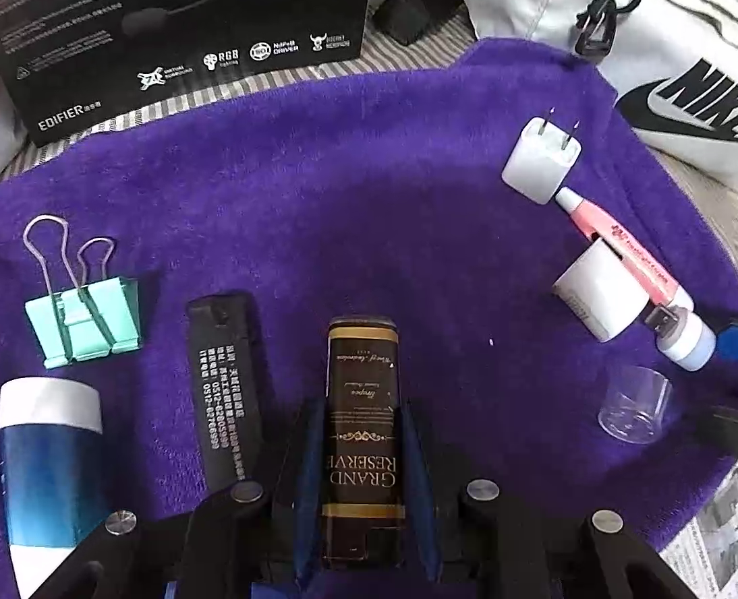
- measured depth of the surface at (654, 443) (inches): 5.3
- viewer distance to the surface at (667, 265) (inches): 6.9
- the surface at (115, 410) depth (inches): 4.6
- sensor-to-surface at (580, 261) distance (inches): 5.4
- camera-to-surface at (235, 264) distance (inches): 5.8
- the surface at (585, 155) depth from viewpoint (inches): 7.8
